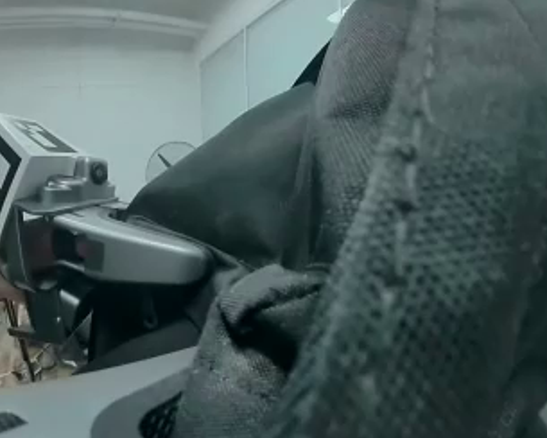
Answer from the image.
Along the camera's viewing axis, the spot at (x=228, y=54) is 242.7 centimetres out.
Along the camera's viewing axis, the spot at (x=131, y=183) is 288.7 centimetres out.
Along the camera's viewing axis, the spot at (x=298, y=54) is 167.7 centimetres out.
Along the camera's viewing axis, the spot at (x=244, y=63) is 222.4 centimetres out.
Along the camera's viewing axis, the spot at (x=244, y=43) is 217.3 centimetres out.
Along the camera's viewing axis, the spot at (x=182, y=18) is 253.2 centimetres out.
